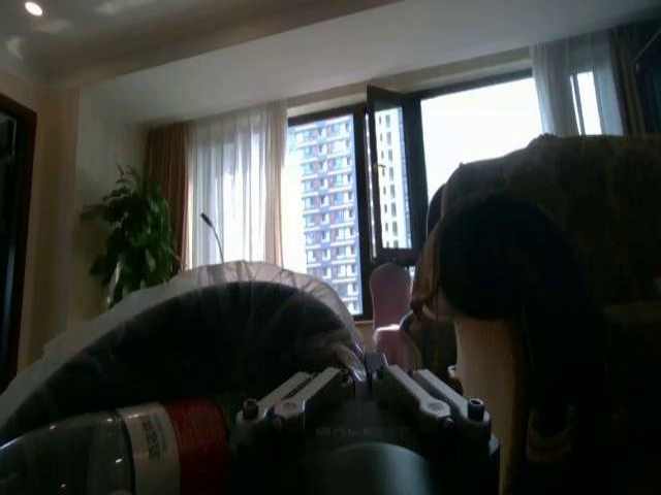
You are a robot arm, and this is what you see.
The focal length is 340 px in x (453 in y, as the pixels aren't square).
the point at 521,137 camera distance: 126.4 inches
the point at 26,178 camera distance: 115.2 inches
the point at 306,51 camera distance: 111.8 inches
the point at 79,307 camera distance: 114.8 inches
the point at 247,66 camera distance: 117.2 inches
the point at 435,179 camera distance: 132.8 inches
